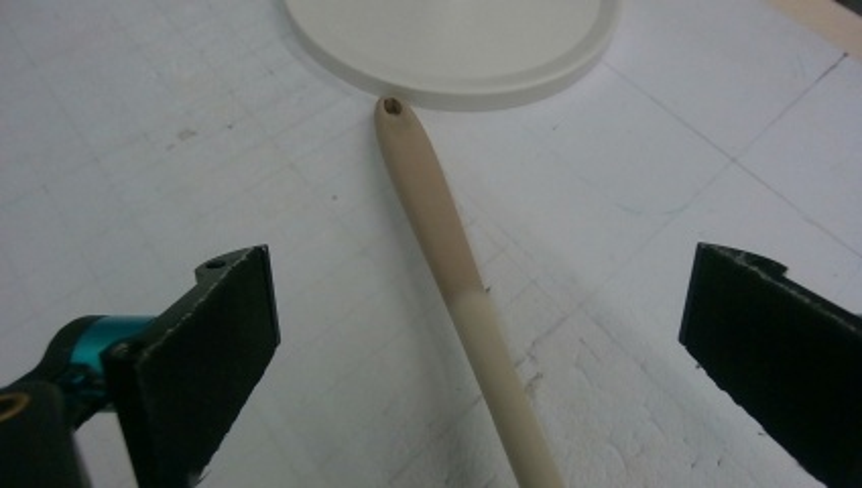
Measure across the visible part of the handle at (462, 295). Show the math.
Real size ≈ 1.6 cm
Edges: (445, 302), (483, 288)
Size in the image = √((483 − 445)² + (302 − 288)²) = 40 px
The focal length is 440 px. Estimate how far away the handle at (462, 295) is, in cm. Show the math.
Depth = focal length × real size / size in the image = 440 × 1.6 / 40 = 17.6 cm
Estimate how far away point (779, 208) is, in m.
0.216
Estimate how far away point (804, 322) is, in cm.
6.5
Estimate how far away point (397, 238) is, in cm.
19.7
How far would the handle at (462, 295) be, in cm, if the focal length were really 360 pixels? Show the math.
Depth = focal length × real size / size in the image = 360 × 1.6 / 40 = 14.4 cm
